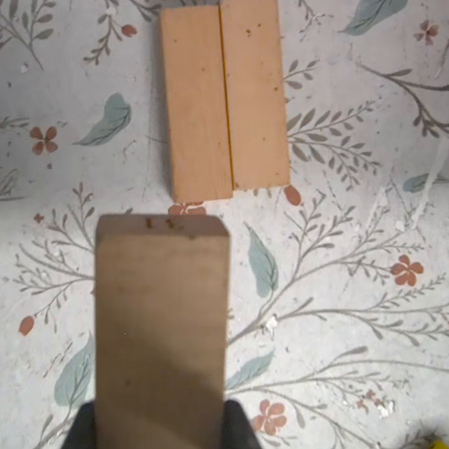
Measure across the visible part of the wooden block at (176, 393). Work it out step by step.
True size ≈ 2.4 cm
Opposite edges: (96, 393), (223, 393)
Size in the image = 223 − 96 = 127 px
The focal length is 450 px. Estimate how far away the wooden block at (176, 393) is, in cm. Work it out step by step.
Depth = focal length × true size ÷ size in the image = 450 × 2.4 ÷ 127 = 8.5 cm
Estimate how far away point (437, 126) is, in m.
0.21
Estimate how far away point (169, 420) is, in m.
0.09
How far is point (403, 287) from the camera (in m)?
0.21
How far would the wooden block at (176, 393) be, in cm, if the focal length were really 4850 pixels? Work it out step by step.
Depth = focal length × true size ÷ size in the image = 4850 × 2.4 ÷ 127 = 91.7 cm
